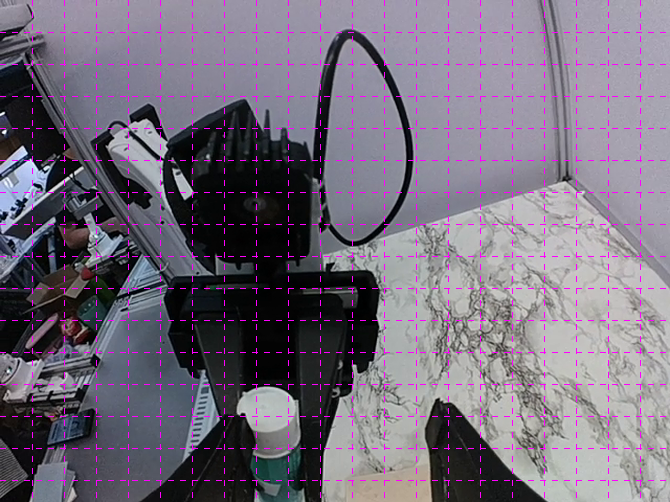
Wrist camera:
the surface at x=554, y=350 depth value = 42 cm
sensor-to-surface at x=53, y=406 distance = 70 cm
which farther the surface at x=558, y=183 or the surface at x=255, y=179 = The surface at x=558, y=183
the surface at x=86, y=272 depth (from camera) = 227 cm
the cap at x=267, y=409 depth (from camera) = 10 cm
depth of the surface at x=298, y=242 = 13 cm
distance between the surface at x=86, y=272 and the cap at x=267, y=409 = 279 cm
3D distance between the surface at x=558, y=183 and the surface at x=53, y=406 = 136 cm
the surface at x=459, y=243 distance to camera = 67 cm
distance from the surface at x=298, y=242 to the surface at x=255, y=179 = 3 cm
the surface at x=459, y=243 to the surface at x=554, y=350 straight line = 30 cm
